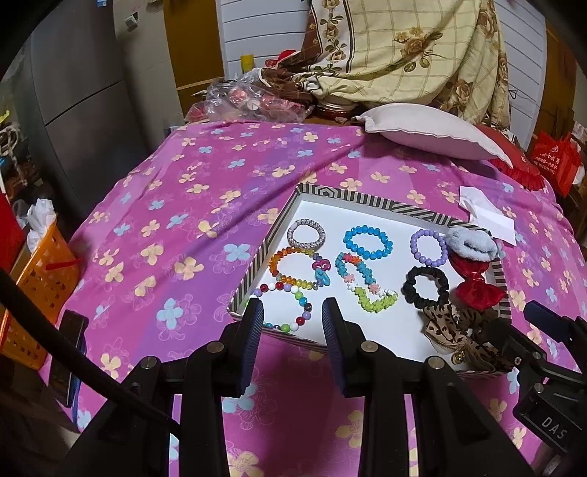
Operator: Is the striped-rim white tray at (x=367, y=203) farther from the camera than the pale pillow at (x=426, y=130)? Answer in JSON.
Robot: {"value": false}
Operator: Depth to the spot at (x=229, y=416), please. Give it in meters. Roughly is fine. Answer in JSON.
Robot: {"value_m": 0.17}
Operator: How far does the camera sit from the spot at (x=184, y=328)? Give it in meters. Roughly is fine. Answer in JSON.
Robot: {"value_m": 0.24}
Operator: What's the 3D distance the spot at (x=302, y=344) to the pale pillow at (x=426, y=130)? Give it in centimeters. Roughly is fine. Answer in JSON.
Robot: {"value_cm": 48}
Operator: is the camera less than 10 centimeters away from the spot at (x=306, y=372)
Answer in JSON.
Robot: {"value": false}
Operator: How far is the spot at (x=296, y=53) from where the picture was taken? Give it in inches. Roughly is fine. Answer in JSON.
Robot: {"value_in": 26}
